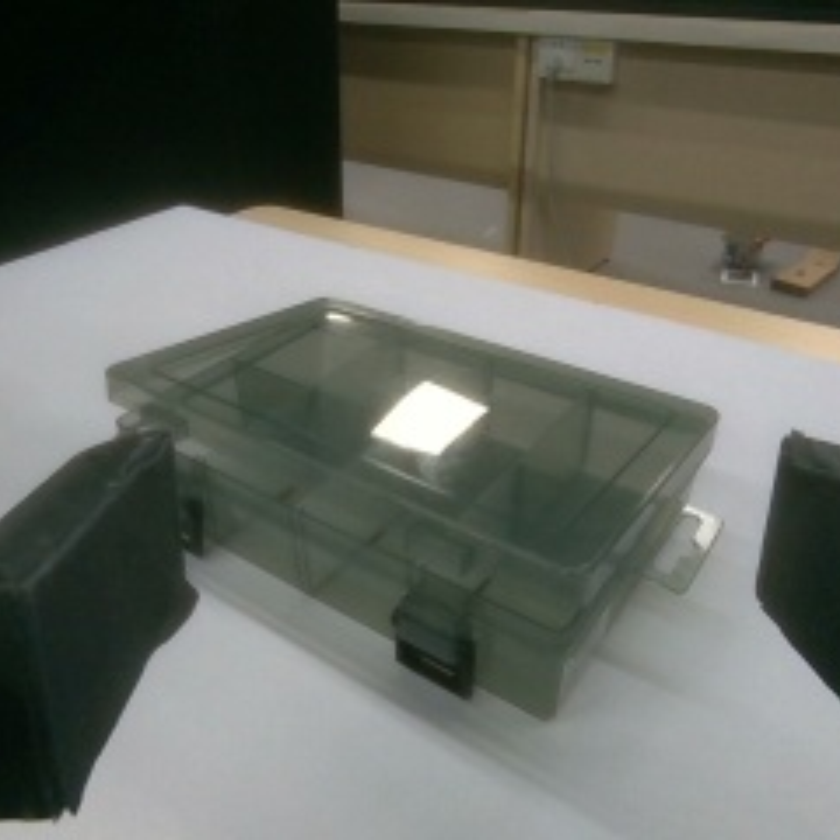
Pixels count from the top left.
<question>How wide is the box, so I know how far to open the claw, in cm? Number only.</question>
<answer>20.1</answer>
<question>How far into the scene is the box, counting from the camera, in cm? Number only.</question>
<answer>24.3</answer>
